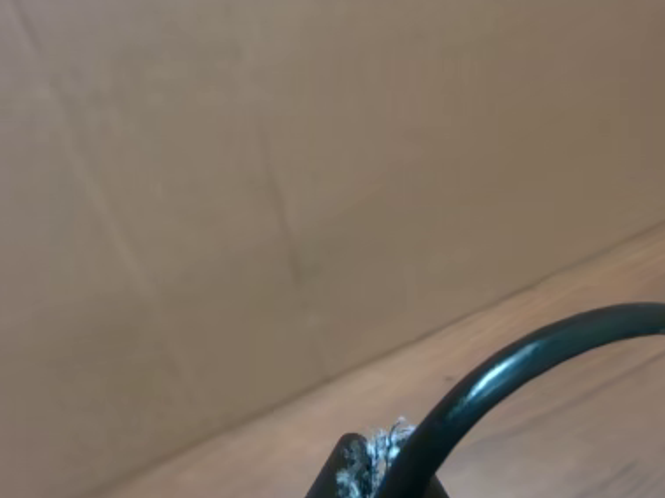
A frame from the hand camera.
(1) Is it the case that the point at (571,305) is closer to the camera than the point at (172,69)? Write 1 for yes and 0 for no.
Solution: 0
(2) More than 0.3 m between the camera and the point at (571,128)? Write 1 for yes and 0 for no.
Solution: 1
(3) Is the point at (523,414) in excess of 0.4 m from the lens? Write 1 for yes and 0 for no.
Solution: 1
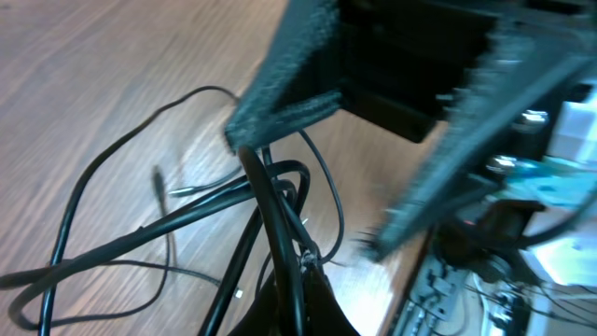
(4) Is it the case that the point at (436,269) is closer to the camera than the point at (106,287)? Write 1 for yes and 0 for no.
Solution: 0
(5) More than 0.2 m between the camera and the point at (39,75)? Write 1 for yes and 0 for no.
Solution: 1
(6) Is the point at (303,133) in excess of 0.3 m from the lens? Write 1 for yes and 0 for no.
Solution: 1
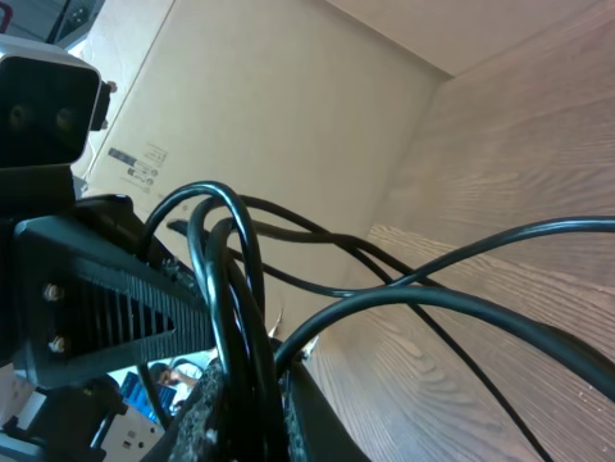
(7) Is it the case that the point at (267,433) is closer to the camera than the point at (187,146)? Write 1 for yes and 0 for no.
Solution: 1
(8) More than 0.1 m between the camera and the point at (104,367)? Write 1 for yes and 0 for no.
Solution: 1
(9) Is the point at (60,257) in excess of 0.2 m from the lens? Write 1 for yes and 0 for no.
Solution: 0
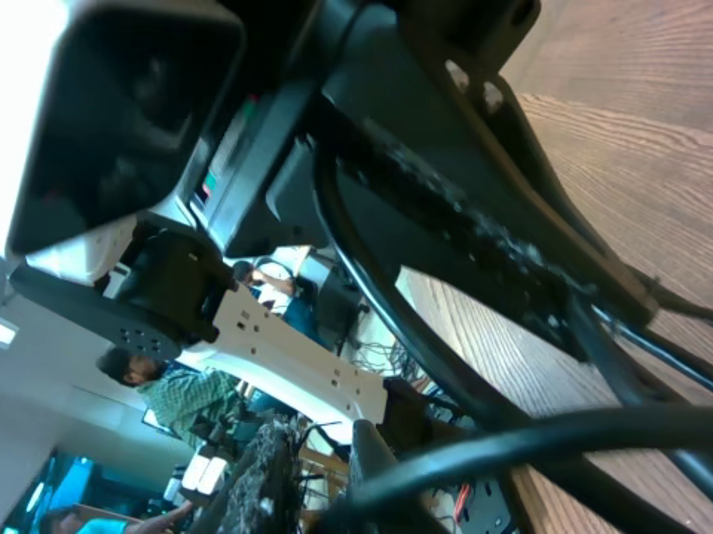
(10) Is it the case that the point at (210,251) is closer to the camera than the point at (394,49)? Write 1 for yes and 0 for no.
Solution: 0
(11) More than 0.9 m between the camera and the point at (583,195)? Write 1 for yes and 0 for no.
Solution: 0
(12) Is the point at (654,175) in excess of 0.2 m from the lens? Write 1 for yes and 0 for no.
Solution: 1
